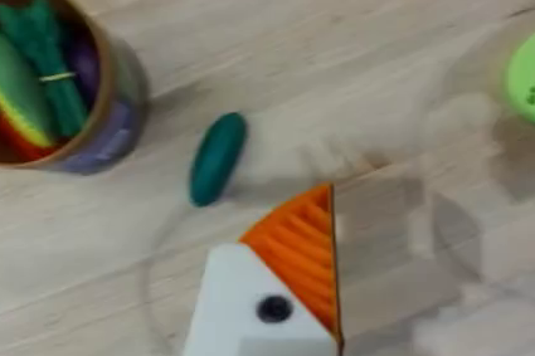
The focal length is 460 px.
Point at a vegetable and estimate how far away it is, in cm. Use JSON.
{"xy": [219, 157], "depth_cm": 40.6}
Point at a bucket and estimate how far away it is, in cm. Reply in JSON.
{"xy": [103, 120], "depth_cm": 36.4}
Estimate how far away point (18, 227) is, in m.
0.440
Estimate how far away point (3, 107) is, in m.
0.360
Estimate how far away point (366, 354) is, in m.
0.426
